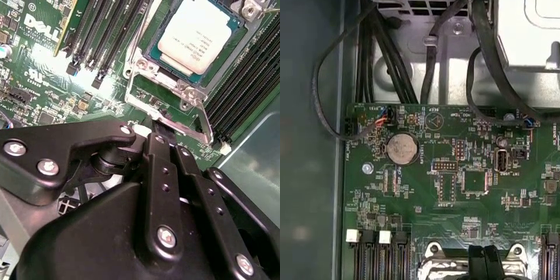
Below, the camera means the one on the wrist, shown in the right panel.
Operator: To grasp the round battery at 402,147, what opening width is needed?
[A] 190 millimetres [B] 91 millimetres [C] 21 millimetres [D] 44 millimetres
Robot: C
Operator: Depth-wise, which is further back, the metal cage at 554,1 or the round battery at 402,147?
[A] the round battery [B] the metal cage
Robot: A
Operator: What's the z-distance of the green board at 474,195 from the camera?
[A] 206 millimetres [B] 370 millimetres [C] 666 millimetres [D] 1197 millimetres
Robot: A
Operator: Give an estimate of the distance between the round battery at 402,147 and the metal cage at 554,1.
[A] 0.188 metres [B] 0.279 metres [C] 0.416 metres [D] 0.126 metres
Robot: D
